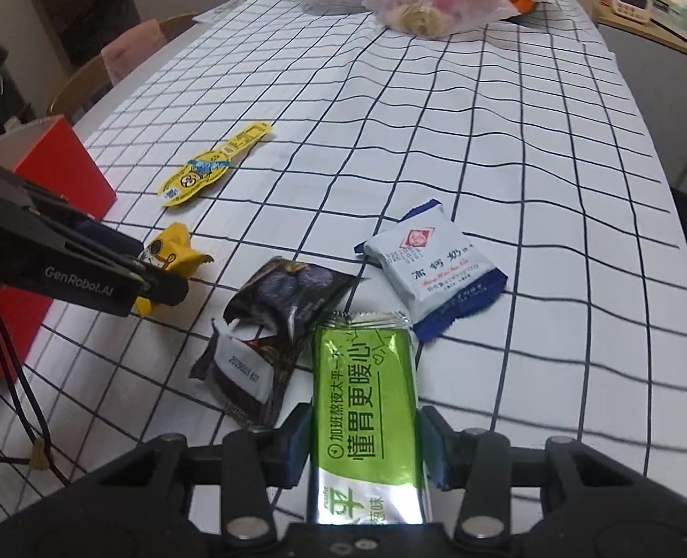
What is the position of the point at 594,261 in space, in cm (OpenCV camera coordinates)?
(15.9, -1.5, 21.9)

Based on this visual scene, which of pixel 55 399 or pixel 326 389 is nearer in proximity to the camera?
pixel 326 389

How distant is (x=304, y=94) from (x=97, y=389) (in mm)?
336

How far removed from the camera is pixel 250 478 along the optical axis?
7.0 centimetres

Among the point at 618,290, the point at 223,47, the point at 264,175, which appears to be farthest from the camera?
the point at 223,47

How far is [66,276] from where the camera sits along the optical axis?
0.119 metres

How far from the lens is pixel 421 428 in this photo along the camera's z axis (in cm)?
12.1

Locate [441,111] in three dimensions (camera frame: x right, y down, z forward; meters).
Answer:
(0.086, -0.154, 0.333)

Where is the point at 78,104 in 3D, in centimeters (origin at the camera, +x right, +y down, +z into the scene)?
(-58.4, -39.9, 67.3)

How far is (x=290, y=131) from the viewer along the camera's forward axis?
0.347m

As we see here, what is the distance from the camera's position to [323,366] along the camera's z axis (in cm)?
14.6

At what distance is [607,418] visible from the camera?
164 millimetres

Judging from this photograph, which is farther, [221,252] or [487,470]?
[221,252]

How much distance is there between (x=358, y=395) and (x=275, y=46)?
1.752ft

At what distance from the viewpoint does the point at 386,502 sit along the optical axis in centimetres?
10.9

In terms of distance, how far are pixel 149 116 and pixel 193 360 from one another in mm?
369

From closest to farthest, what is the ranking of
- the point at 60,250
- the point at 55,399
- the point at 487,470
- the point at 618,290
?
the point at 487,470 < the point at 60,250 < the point at 618,290 < the point at 55,399

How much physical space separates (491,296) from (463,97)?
0.230 metres

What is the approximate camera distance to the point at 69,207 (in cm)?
19.6

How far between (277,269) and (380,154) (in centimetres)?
14.9

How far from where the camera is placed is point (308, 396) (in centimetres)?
20.2

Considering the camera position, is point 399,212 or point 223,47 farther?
point 223,47

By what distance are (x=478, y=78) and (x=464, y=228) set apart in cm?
22.2
